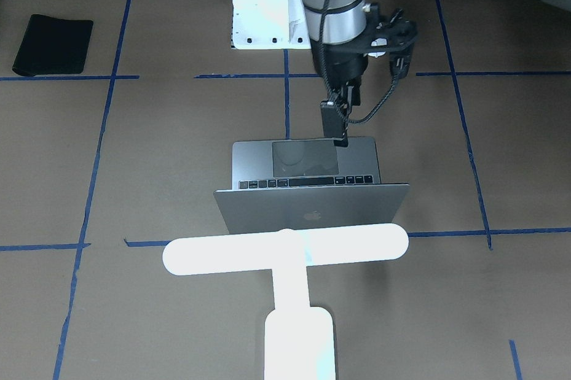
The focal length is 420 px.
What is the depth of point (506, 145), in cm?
95.0
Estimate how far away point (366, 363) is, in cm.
74.9
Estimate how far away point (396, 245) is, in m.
0.481
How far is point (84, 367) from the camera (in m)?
0.728
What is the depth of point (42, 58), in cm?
97.7
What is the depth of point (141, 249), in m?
0.813
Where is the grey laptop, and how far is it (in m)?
(286, 183), 0.875 m
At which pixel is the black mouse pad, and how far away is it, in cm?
(50, 45), 100.2 cm
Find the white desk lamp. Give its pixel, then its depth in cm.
(300, 358), 42.7 cm
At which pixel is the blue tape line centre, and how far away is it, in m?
(287, 102), 0.965 m
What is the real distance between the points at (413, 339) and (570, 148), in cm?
56.7
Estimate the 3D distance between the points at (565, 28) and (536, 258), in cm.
64.8
